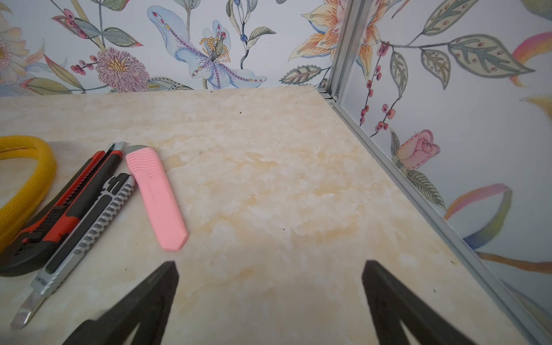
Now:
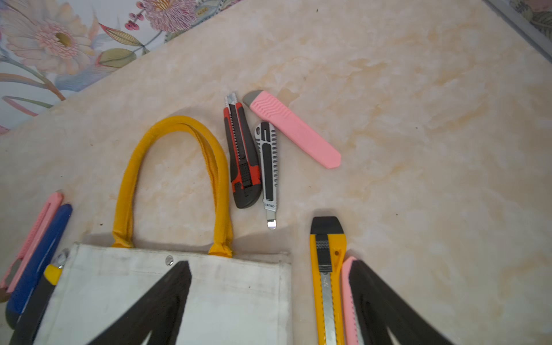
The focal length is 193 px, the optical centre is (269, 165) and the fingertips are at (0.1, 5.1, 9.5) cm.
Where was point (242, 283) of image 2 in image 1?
out of view
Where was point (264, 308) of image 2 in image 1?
out of view
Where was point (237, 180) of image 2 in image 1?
[30, 228]
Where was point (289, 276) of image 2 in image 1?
out of view
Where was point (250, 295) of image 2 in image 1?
out of view
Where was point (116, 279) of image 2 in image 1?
out of view
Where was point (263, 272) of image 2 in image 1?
out of view
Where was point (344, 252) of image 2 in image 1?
out of view
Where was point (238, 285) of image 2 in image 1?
out of view
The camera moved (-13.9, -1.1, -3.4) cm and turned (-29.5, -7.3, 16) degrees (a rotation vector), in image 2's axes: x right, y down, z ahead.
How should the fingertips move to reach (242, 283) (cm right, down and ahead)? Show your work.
In image 1: out of view, so can't triangulate
Depth by eye: about 20.6 cm
Right of the camera: about -2.9 cm
Down from the camera: about 11.7 cm
Offset = (right, down, depth) - fingertips = (-2.9, 11.7, 20.6) - (0.1, 5.1, 9.5) = (-3.0, 6.6, 11.1) cm
Would closing now pinch that exact spot? no
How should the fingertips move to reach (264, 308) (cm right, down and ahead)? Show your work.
In image 1: out of view, so can't triangulate
Depth by eye: about 19.4 cm
Right of the camera: about -0.5 cm
Down from the camera: about 13.4 cm
Offset = (right, down, depth) - fingertips = (-0.5, 13.4, 19.4) - (0.1, 5.1, 9.5) = (-0.6, 8.3, 9.9) cm
Would closing now pinch that exact spot? no
